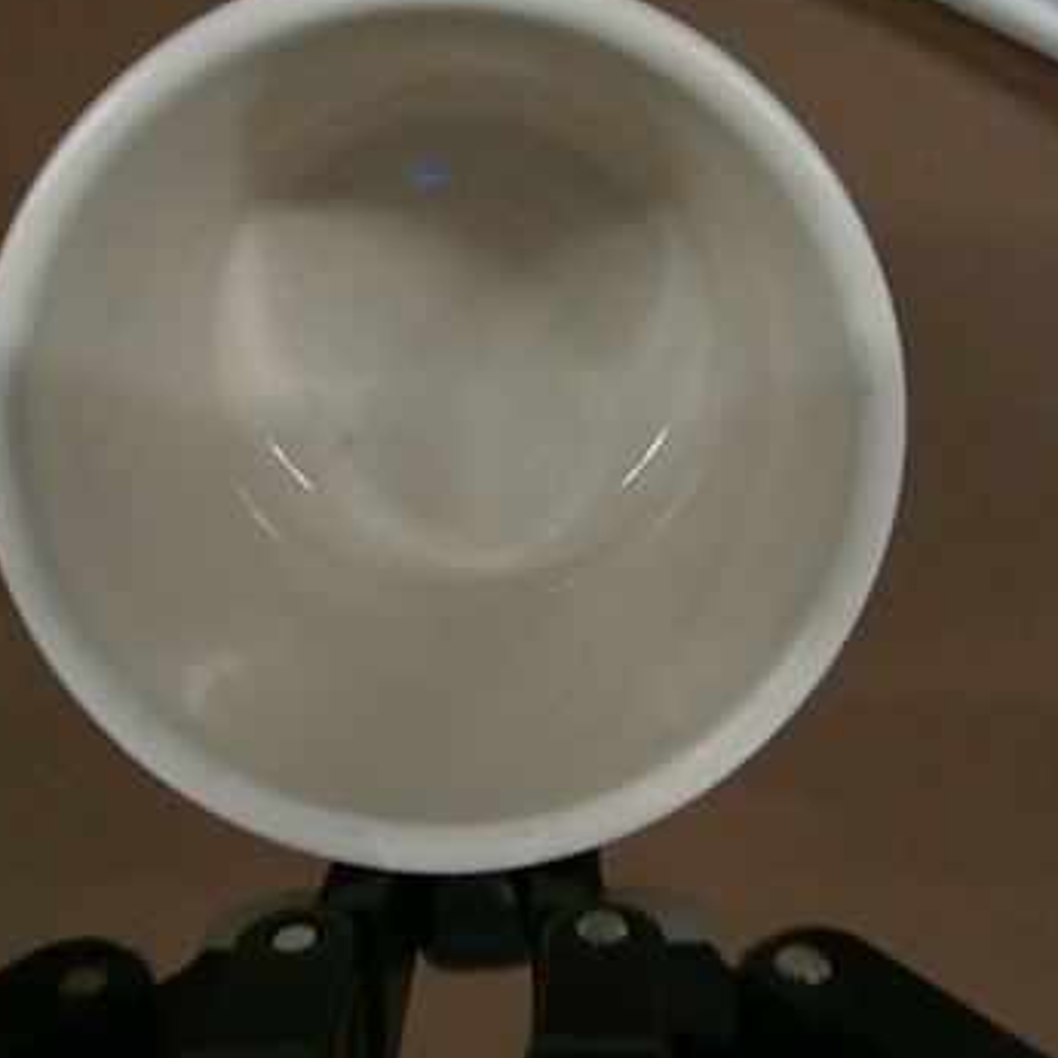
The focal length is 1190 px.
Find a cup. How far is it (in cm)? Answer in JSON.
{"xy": [437, 394], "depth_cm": 20.3}
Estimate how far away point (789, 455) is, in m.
0.160
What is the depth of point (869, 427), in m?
0.139
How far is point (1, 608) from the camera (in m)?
0.256
